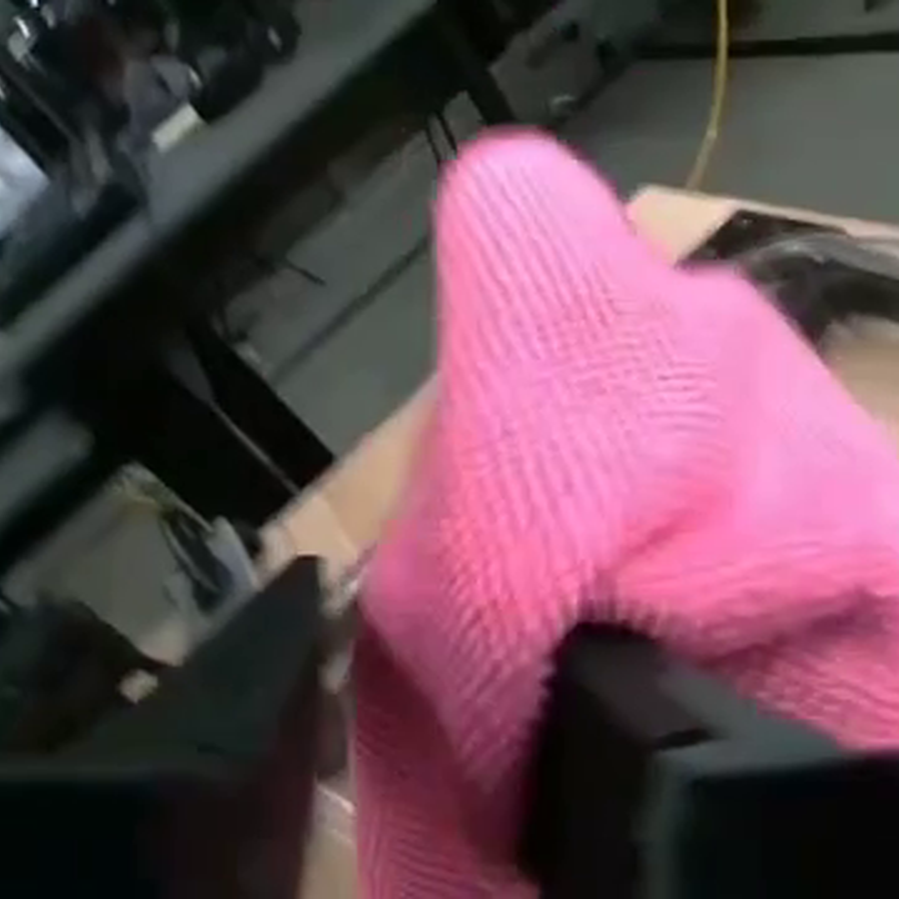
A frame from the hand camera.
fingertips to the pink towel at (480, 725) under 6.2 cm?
Yep
